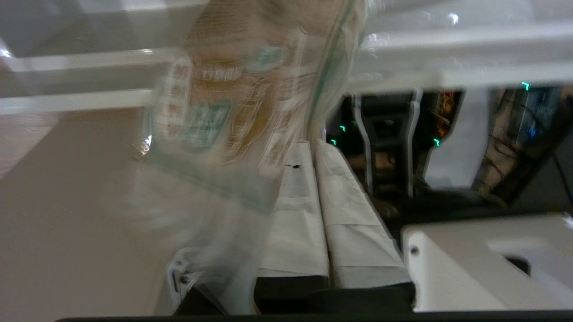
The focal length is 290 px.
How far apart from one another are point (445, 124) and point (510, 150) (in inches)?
22.60

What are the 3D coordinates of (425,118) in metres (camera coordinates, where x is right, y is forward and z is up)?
(0.376, 0.801, 0.132)

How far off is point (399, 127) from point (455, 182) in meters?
0.307

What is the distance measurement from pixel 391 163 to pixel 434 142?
132 millimetres

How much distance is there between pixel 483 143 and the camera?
0.809m

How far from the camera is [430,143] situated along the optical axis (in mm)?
827

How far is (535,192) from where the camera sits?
1.051 metres

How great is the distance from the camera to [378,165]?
83.9 centimetres

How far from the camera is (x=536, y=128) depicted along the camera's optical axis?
103.1 centimetres

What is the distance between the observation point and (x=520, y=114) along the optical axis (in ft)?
3.288

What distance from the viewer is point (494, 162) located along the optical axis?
3.843 feet

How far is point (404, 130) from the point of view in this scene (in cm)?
78.3

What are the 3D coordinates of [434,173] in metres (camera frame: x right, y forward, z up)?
(0.446, 0.891, -0.022)

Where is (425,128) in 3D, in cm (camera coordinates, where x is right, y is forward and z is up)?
(38.2, 81.3, 10.6)

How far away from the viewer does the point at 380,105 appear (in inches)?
30.27
